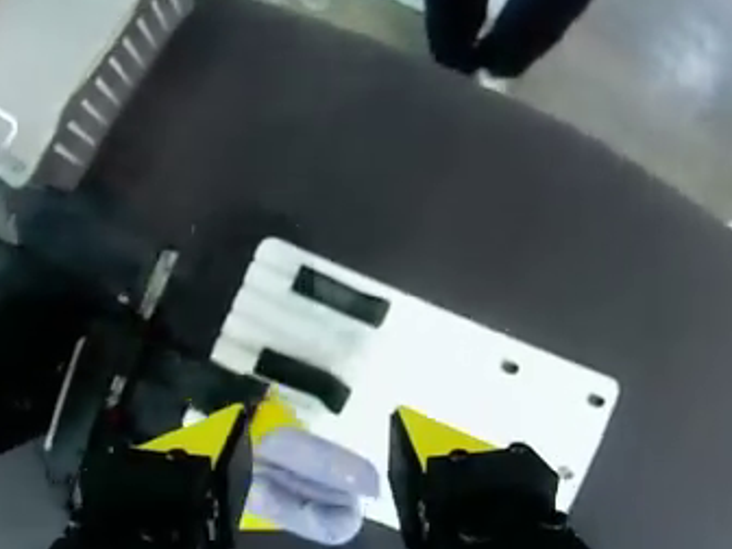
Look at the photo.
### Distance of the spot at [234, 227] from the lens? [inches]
12.9 in

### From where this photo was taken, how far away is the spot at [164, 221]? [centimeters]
32.7 cm

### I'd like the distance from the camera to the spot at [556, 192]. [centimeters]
33.6 cm

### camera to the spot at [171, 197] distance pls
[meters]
0.329 m

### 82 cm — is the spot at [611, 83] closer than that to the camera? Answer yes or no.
no

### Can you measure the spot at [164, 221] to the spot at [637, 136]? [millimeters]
1244 mm

